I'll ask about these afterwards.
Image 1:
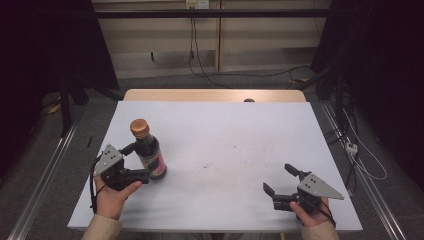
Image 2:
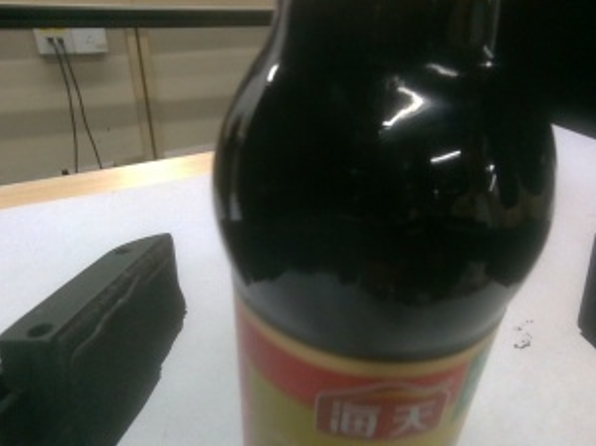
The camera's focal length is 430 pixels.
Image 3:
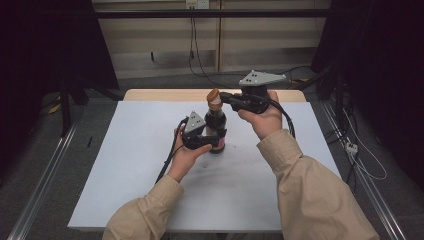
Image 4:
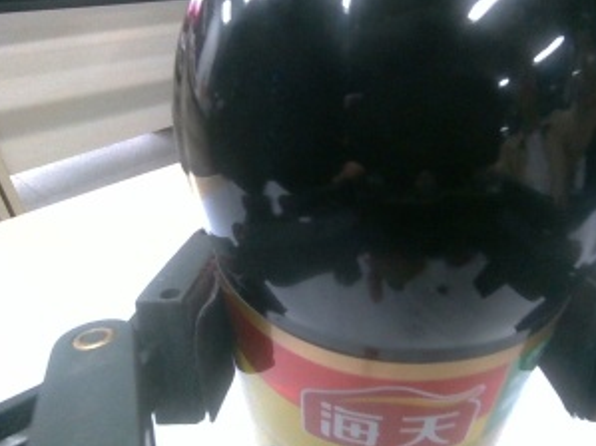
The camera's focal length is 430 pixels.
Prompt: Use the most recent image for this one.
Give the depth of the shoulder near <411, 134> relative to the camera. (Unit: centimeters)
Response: 3.9cm

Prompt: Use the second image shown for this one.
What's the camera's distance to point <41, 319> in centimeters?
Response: 6.6cm

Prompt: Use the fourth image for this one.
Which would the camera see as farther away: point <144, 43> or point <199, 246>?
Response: point <144, 43>

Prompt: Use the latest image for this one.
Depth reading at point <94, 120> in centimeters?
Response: 138.6cm

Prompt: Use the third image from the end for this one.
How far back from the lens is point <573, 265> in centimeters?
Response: 31.6cm

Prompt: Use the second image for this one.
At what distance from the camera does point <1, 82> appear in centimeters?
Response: 119.1cm

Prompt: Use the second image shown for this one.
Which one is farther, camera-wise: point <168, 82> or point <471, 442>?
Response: point <168, 82>

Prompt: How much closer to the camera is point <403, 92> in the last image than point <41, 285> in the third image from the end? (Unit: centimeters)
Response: 25.0cm

